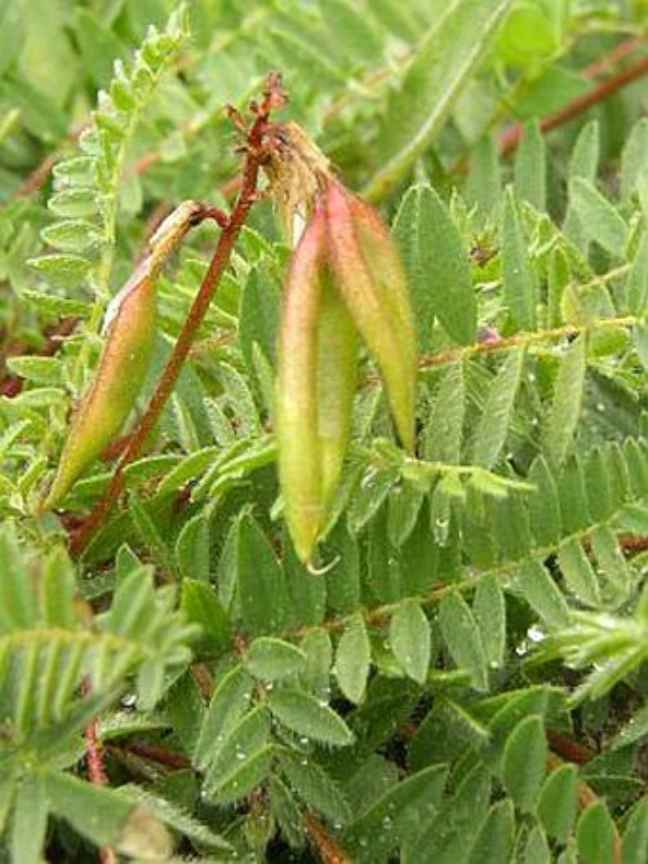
Question: What does the pink-tinged seed pod @ x=121, y=357 measure lengthwise?
A) 1.0 inches B) 1.4 inches
Answer: A)

Question: What is the depth value of the reddish branching stem @ x=197, y=308?
A) 7.3 inches B) 1.7 inches C) 0.8 inches D) 3.6 inches
Answer: A)

Question: What's the z-distance of the pink-tinged seed pod @ x=121, y=357 from the camera?
A) 15.3 inches B) 7.4 inches
Answer: B)

